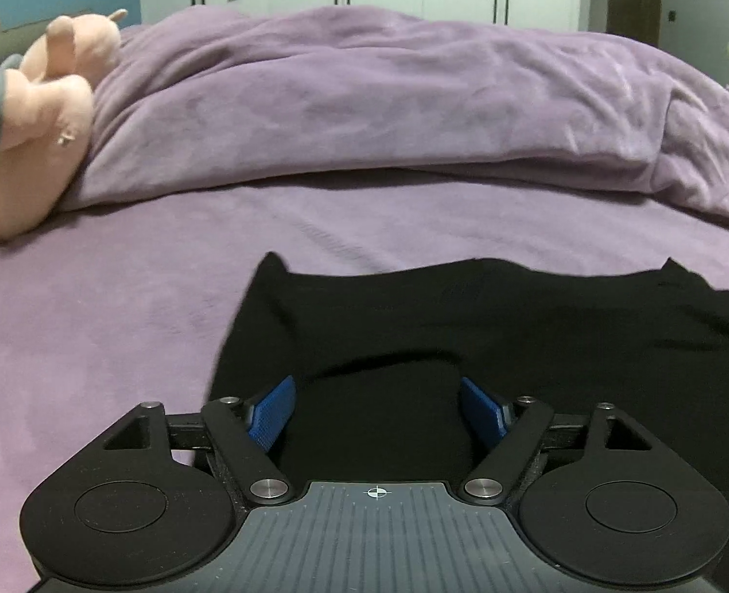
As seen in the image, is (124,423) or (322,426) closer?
(124,423)

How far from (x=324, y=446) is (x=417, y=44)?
1.519 ft

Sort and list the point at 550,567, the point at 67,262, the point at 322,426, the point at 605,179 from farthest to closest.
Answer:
the point at 605,179 > the point at 67,262 > the point at 322,426 > the point at 550,567

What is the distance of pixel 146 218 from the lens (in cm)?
32.6

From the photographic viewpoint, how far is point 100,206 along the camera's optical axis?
373 millimetres

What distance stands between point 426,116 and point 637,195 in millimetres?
277

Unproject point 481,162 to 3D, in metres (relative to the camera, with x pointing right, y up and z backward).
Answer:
(0.118, 0.136, -0.337)

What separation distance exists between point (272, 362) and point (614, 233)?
30.6cm

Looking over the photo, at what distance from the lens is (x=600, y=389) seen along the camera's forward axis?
13.4 cm

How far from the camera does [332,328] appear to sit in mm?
167

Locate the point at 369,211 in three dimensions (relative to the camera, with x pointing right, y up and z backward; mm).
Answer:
(4, 72, -302)

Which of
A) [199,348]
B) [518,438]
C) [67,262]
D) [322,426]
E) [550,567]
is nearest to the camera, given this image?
[550,567]

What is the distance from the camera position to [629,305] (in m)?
0.170

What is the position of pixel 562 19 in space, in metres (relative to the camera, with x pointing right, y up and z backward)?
(1.016, 1.436, -1.257)

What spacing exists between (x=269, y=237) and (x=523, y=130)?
0.266 metres

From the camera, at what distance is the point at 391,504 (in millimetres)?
57

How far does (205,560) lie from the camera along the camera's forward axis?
0.041 meters

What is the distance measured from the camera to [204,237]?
0.284 meters

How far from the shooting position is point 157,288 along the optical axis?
9.22 inches

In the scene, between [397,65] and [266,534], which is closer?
[266,534]

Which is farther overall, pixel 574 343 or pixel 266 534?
pixel 574 343

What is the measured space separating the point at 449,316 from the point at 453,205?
0.539 ft

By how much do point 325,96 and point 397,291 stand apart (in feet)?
0.859
